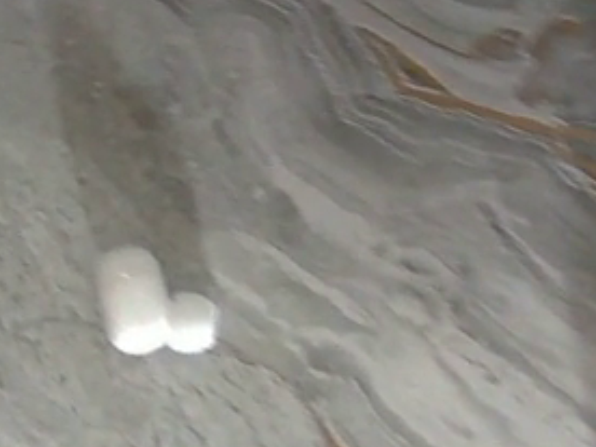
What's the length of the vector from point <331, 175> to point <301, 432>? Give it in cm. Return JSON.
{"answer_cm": 5.4}
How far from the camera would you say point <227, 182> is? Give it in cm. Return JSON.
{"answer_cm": 17.6}
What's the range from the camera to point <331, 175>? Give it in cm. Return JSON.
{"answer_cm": 17.4}
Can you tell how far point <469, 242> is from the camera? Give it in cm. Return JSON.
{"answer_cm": 17.2}
